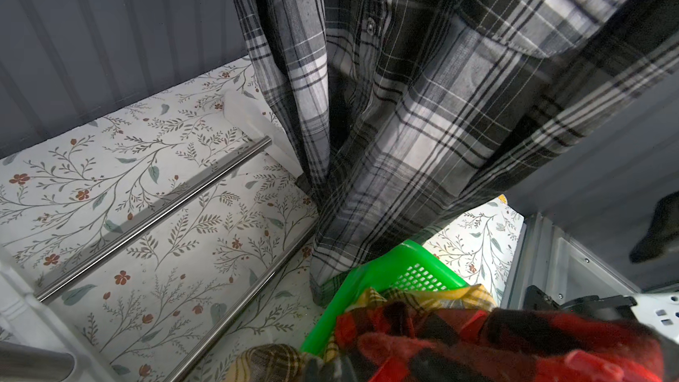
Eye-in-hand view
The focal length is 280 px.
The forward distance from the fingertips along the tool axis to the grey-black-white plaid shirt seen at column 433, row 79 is 14.9 centimetres.
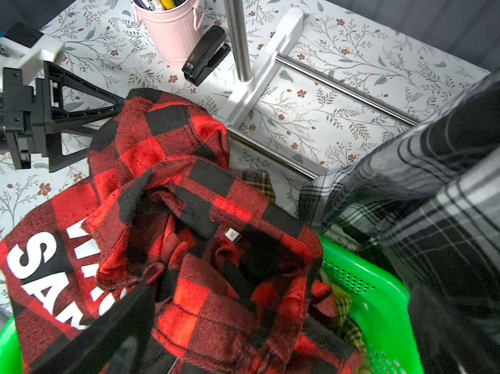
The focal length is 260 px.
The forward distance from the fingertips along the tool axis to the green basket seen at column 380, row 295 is 12.8 centimetres.
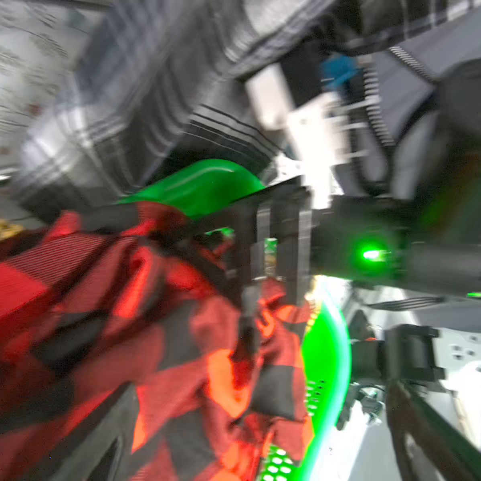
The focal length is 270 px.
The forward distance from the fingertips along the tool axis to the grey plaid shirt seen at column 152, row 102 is 10.9 centimetres.
